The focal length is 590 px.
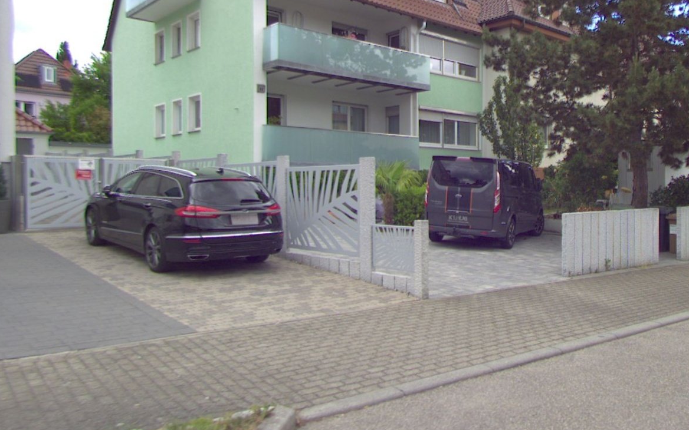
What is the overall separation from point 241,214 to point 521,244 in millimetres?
7143

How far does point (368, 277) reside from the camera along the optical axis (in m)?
8.71

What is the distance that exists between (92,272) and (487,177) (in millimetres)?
7519

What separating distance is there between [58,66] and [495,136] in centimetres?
4170

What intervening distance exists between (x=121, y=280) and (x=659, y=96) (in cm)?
1076

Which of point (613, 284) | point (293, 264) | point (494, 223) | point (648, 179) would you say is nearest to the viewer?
point (613, 284)

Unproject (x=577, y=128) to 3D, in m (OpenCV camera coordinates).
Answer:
(5.78, -2.06, 13.89)

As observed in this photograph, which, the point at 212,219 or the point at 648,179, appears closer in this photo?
the point at 212,219

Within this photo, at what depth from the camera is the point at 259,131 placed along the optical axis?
17279 millimetres

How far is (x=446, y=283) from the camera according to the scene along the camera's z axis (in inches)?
342

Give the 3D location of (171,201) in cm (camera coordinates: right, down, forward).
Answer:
(-243, -20, 881)

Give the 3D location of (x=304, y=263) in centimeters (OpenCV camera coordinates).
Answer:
(-63, 76, 983)

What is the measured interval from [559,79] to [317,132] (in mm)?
7480

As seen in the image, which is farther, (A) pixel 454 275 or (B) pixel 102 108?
(B) pixel 102 108

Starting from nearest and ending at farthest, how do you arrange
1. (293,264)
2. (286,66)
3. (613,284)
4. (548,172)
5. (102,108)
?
(613,284) < (293,264) < (286,66) < (548,172) < (102,108)

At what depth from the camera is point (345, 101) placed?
21.0m

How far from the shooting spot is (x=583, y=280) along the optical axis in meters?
9.23

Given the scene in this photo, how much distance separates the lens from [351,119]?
21.7m

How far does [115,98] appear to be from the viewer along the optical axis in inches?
1047

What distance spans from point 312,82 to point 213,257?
11.7 m

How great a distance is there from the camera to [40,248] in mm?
10644

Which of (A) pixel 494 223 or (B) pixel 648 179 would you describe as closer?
(A) pixel 494 223

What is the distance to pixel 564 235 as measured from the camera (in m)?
9.64
